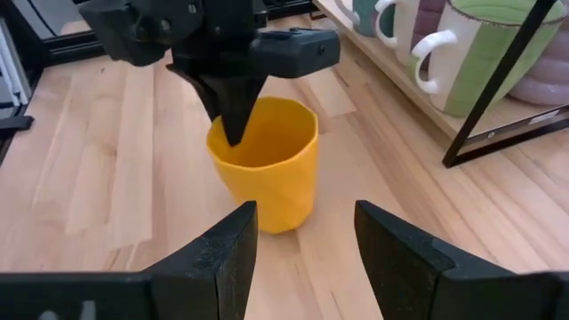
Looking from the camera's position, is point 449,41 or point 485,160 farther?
point 485,160

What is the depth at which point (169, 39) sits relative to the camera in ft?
0.532

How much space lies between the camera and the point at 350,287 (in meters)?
0.248

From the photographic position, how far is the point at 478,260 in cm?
6.3

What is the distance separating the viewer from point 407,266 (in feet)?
0.232

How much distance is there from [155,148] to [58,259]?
0.157 metres

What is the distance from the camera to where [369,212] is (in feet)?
0.306

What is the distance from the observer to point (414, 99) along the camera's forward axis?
343 millimetres

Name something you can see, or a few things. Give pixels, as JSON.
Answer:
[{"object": "orange mug", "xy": [265, 164]}]

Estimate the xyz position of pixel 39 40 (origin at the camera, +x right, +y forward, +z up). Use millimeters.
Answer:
(-435, 507, 215)

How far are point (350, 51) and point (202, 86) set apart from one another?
1.110 feet

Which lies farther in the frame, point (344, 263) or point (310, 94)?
point (310, 94)

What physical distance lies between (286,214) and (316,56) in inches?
5.23

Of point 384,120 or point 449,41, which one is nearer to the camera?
point 449,41

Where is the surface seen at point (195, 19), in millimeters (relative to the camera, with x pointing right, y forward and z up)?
(-52, 170, 84)

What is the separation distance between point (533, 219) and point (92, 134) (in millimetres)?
533

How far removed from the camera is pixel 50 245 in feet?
0.961

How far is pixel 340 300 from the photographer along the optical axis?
0.242m
